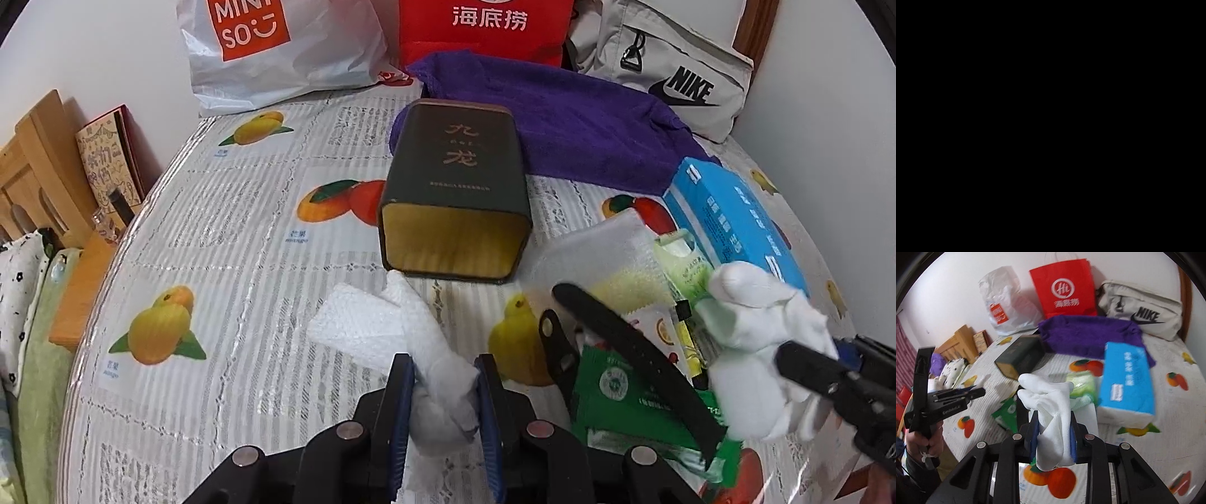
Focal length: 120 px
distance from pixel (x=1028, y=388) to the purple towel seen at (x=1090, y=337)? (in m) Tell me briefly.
About 0.282 metres.

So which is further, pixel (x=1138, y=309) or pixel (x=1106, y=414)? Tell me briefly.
Pixel (x=1138, y=309).

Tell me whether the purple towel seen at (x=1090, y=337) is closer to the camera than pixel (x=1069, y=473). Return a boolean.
false

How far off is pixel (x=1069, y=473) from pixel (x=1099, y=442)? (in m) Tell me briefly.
Roughly 0.116 metres.

